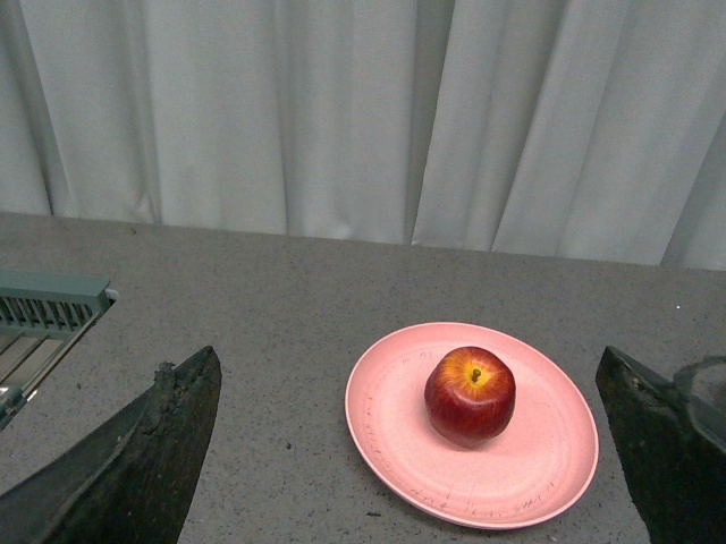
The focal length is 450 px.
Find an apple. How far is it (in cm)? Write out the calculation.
Position in the image: (471, 394)
Opposite edges: (442, 434), (499, 359)
Span in pixels = sqrt((499 - 442)^2 + (434 - 359)^2) = 94 px
Actual span: about 8.1 cm
Depth = focal length * actual span / span in pixels = 450 * 8.1 / 94 = 38.8 cm
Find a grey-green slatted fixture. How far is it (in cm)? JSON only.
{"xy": [45, 307], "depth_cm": 60.3}
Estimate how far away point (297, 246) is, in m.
0.704
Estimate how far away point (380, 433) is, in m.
0.410
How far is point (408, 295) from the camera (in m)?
0.608
